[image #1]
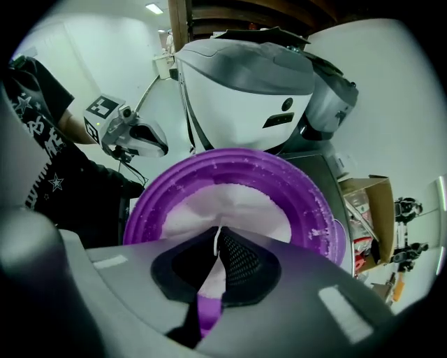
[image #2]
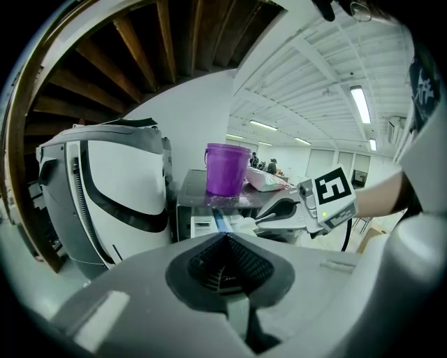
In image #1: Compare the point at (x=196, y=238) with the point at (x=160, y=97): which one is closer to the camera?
the point at (x=196, y=238)
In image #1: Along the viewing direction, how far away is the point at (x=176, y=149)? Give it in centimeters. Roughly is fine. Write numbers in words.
one hundred thirty-two centimetres
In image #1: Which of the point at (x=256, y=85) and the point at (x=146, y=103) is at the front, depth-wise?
the point at (x=256, y=85)
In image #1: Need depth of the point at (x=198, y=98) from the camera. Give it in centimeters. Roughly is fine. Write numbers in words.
thirty-one centimetres
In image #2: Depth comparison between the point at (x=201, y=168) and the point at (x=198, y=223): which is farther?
the point at (x=201, y=168)
